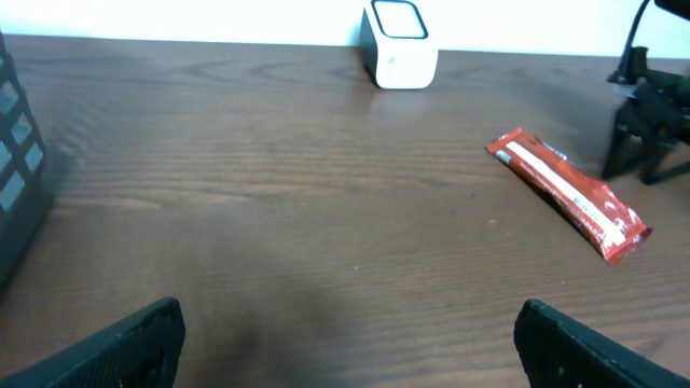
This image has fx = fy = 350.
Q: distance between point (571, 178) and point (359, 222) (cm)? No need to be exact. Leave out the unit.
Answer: 23
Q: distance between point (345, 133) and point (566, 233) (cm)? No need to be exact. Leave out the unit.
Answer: 25
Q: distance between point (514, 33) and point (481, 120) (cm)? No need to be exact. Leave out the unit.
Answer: 31
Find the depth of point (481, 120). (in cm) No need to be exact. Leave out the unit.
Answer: 47
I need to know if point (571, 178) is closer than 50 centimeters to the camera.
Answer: Yes
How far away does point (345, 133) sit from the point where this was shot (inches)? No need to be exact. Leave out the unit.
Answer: 16
